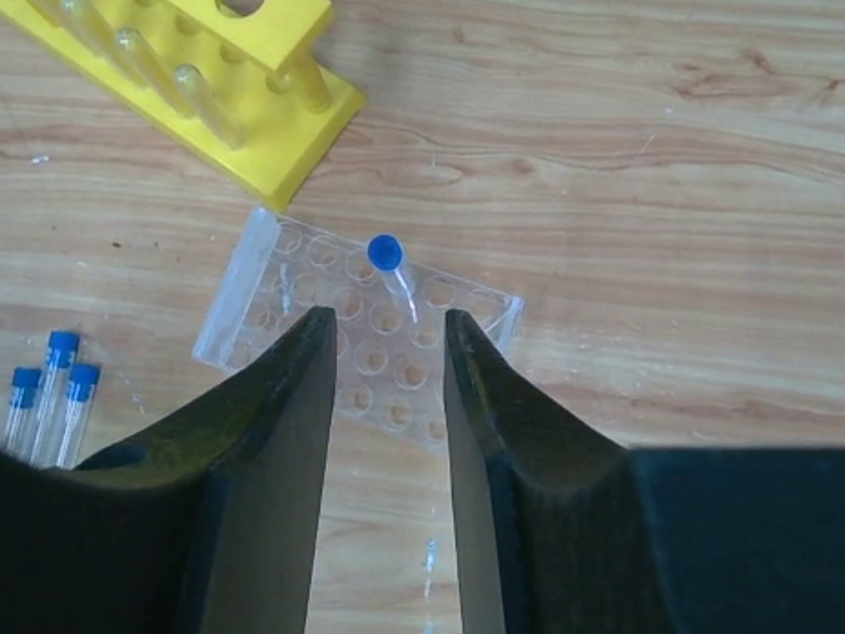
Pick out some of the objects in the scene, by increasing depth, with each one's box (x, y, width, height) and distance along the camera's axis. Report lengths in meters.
- blue-capped test tube: [368, 233, 49, 88], 0.269 m
- blue-capped test tube: [53, 364, 47, 104], 0.341 m
- blue-capped test tube: [25, 332, 55, 134], 0.345 m

